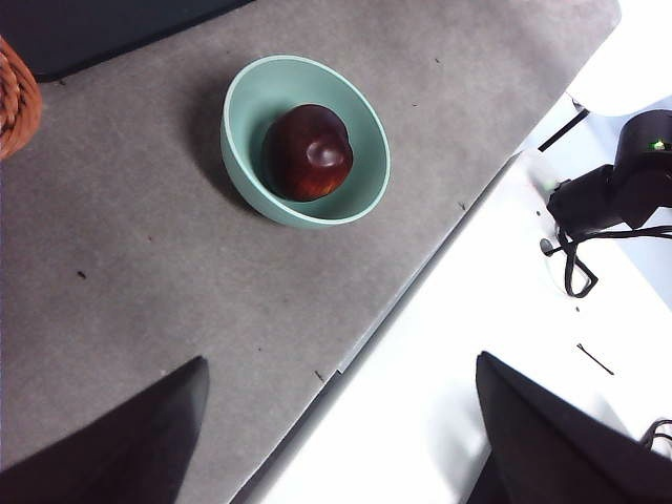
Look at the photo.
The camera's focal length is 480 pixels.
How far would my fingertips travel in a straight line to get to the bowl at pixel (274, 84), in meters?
0.262 m
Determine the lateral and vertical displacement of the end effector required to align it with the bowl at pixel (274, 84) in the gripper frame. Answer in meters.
left by 0.050 m, up by 0.064 m
